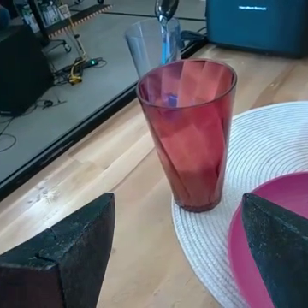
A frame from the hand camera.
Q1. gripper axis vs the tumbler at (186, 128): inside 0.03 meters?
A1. yes

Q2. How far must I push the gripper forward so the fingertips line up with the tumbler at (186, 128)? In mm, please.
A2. about 132 millimeters

